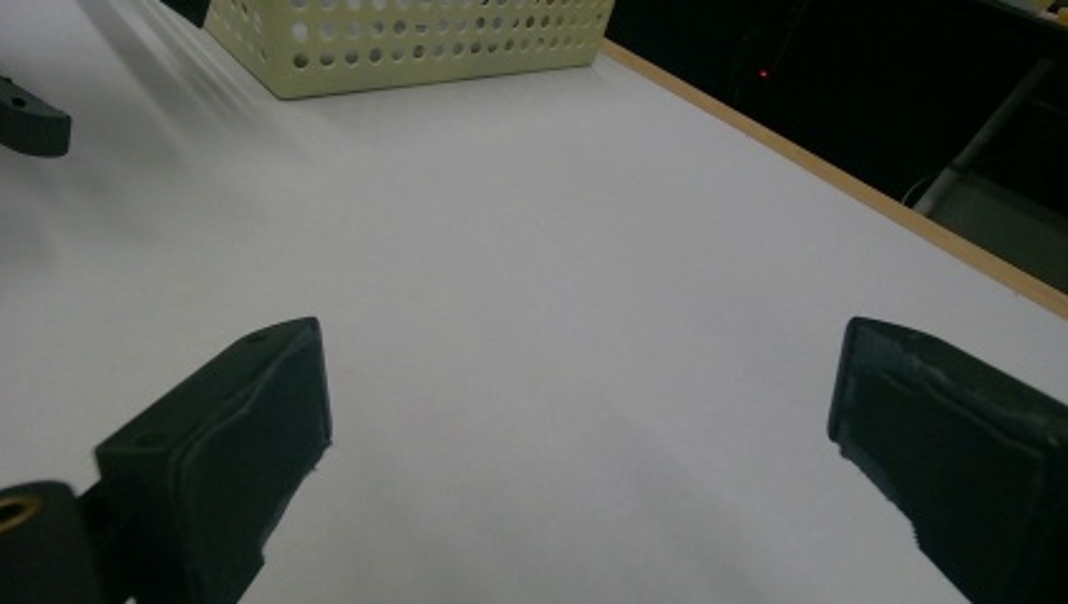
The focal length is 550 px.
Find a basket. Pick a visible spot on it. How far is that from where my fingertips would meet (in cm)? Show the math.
Where the fingertips would meet: at (575, 344), depth ≈ 11.2 cm
Basket: at (416, 44), depth ≈ 33.2 cm
Ahead = object depth − fingertip depth = 33.2 − 11.2 = 22.0 cm
Right of the fingertips ≈ -7.9 cm
Down from the fingertips ≈ -16.7 cm
Distance = √(ahead² + right² + down²) = √(22.0² + (-7.9)² + (-16.7)²) = 28.7 cm
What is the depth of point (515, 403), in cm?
18.8
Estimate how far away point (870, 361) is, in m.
0.083
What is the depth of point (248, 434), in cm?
6.8
